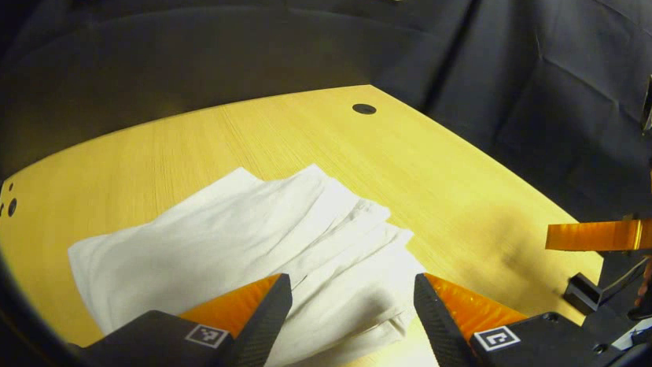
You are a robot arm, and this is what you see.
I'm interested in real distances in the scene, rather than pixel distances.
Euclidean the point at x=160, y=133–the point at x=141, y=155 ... 7 cm.
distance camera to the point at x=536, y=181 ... 60 cm.
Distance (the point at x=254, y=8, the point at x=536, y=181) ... 91 cm.
